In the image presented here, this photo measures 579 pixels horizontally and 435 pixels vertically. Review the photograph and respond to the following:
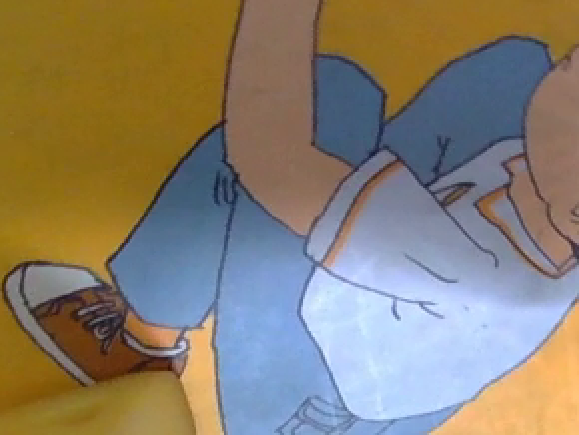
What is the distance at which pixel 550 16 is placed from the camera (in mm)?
90

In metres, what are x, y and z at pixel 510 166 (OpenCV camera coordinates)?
(0.028, -0.006, 0.098)

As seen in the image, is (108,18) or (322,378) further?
(322,378)

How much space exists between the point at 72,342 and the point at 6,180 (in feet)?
0.069

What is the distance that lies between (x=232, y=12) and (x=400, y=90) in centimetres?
2.1

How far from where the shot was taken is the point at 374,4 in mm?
85

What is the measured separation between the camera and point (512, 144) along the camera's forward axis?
3.80 inches

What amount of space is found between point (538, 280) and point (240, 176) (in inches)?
1.77

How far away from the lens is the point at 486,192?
0.099 m

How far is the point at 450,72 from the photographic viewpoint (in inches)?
3.56

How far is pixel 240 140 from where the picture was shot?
0.089m

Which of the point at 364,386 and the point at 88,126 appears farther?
the point at 364,386

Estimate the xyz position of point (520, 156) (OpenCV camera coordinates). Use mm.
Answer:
(29, -8, 98)

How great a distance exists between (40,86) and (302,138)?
0.092ft

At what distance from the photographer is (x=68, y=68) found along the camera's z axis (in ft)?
0.268

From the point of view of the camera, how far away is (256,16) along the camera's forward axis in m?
0.083

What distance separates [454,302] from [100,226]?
0.152ft

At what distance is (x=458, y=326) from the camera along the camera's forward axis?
0.107 m

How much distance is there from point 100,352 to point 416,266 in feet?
0.128

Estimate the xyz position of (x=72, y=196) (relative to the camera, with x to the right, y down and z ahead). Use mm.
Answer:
(-23, -2, 88)
